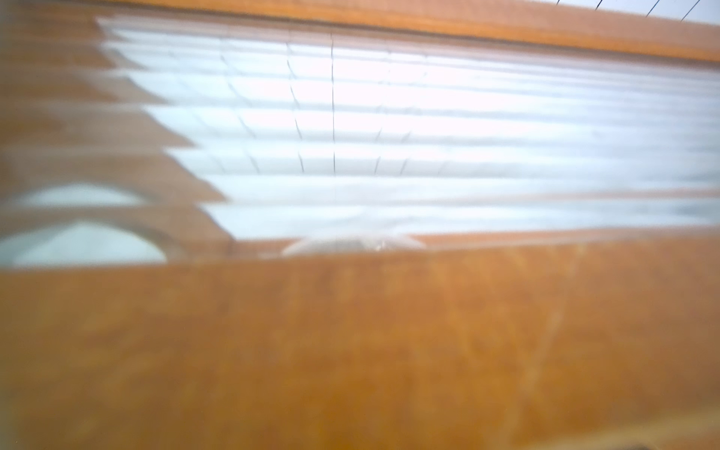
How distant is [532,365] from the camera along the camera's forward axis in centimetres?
16.5

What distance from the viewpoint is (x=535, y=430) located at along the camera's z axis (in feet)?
0.26

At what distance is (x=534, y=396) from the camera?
74mm

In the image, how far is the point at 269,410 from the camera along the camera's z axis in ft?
0.43

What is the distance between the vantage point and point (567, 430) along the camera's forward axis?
0.06 meters

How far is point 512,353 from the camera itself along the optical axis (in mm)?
166

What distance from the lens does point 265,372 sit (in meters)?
0.14
